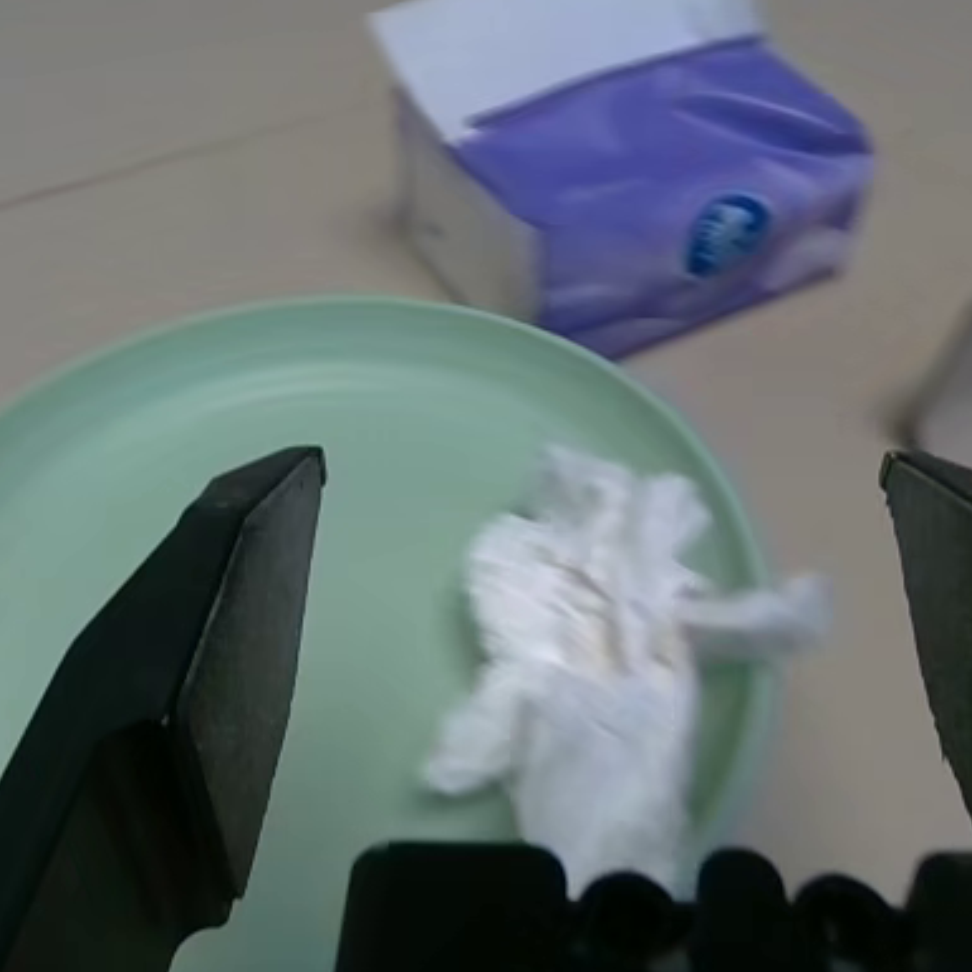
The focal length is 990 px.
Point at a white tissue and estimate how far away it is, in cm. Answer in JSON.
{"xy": [597, 622], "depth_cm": 17.6}
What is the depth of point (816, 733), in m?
0.206
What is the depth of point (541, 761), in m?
0.162
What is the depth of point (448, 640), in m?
0.218
